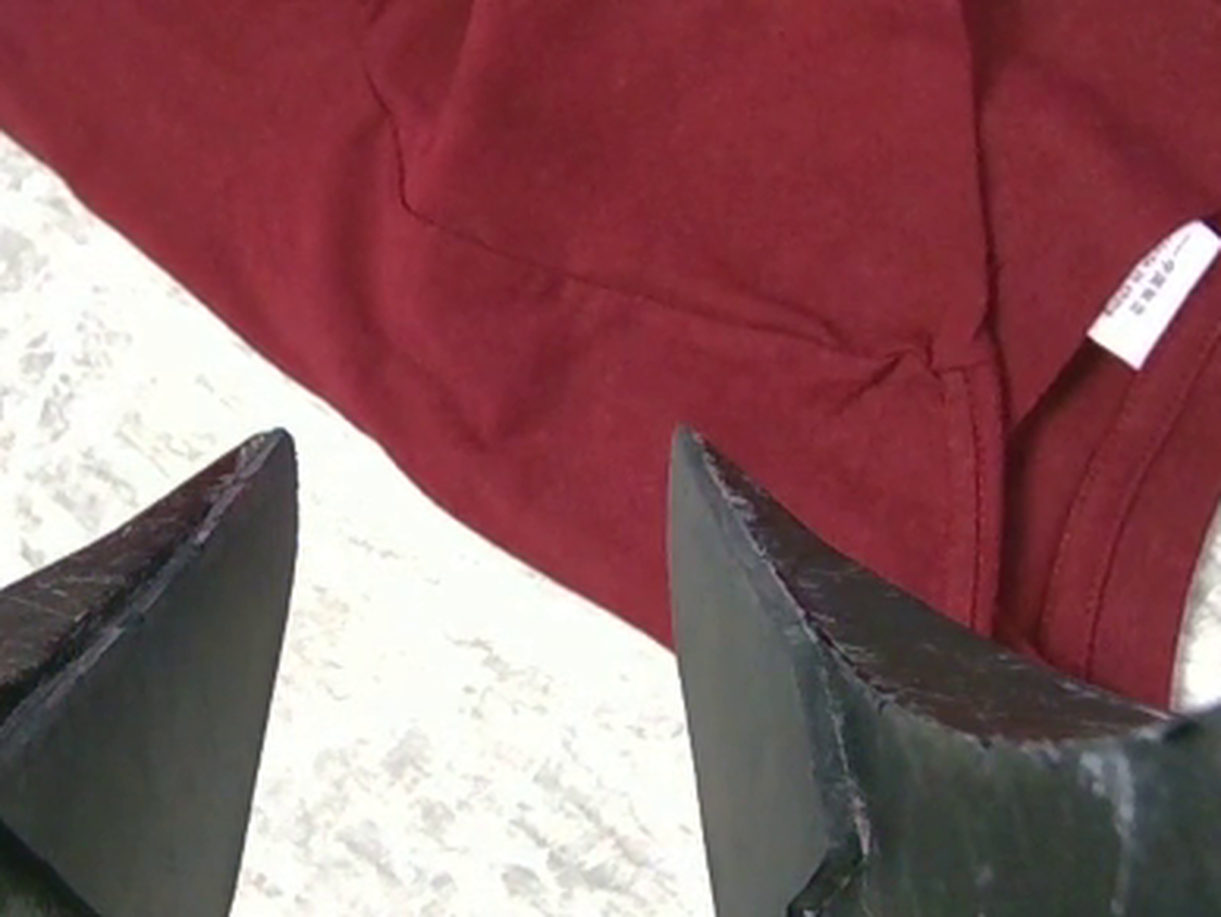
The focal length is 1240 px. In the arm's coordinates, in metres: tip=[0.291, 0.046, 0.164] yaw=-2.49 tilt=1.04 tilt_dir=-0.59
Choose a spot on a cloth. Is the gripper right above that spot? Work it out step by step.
Cloth: pixel (616, 4)
Going straight down, the gripper lands at: (813, 442)
Error right in the image ≈ -0.046 m
Error up in the image ≈ 0.106 m
Image right, in the arm's axes = (cos(yaw), sin(yaw)) = (cos(-2.49), sin(-2.49)) = (-0.795, -0.606)
Image up, in the arm's axes = (-sin(yaw), cos(yaw)) = (0.606, -0.795)
Move = error right × image right + error up × image up = -0.046 × (-0.795, -0.606) + 0.106 × (0.606, -0.795) = (0.101, -0.056) m
Target = tip + move = (0.291, 0.046) + (0.101, -0.056) = (0.392, -0.010) m
Distance to move = √(0.101² + (-0.056)²) = 0.115 m
Lined up (within 0.02 m)? 0.115 ≥ 0.02, so no
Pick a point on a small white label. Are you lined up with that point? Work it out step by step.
Small white label: pixel (1162, 281)
Going straight down, the gripper lands at: (813, 442)
Error right in the image ≈ 0.071 m
Error up in the image ≈ 0.032 m
Image right, in the arm's axes = (cos(yaw), sin(yaw)) = (cos(-2.49), sin(-2.49)) = (-0.795, -0.606)
Image up, in the arm's axes = (-sin(yaw), cos(yaw)) = (0.606, -0.795)
Move = error right × image right + error up × image up = 0.071 × (-0.795, -0.606) + 0.032 × (0.606, -0.795) = (-0.037, -0.068) m
Target = tip + move = (0.291, 0.046) + (-0.037, -0.068) = (0.254, -0.022) m
Distance to move = √((-0.037)² + (-0.068)²) = 0.077 m
Lined up (within 0.02 m)? 0.077 ≥ 0.02, so no
